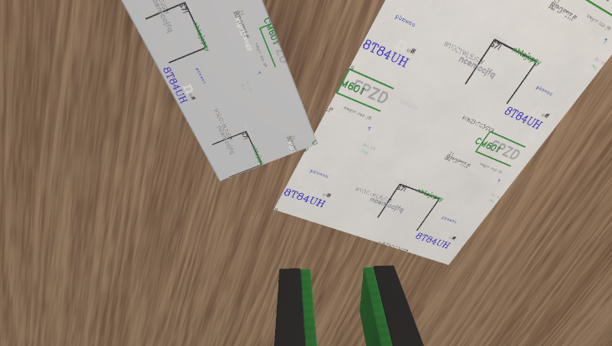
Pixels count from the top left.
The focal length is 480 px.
the box at column 219, row 62 depth from viewpoint:
28.0 cm
distance from the box at column 219, row 62 to the spot at column 440, row 226:
31.0 cm
distance the spot at column 515, row 337 to the spot at column 166, row 179:
47.4 cm
distance from the spot at column 378, row 119 to the spot at column 557, row 216:
24.1 cm
